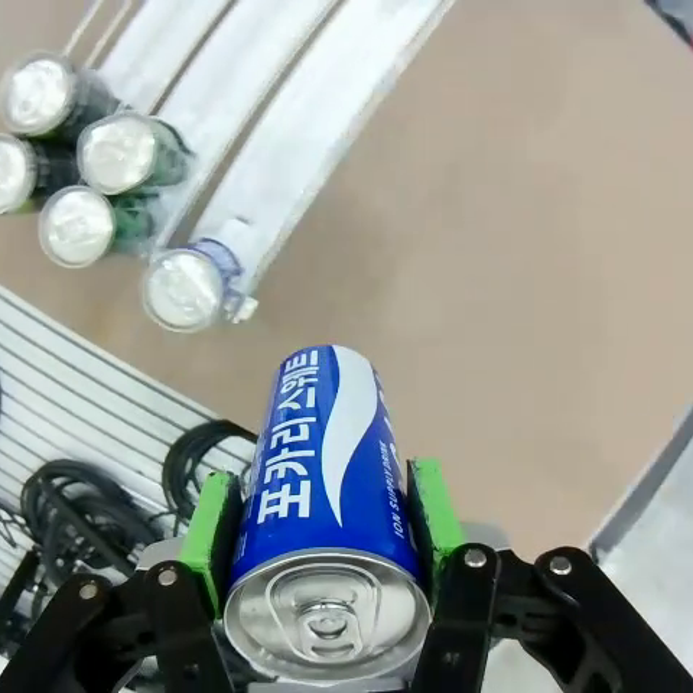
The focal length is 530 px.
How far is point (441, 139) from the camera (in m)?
0.426
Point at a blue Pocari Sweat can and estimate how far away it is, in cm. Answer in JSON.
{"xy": [328, 607], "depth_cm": 11.1}
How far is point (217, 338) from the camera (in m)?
0.461
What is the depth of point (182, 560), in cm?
10.9
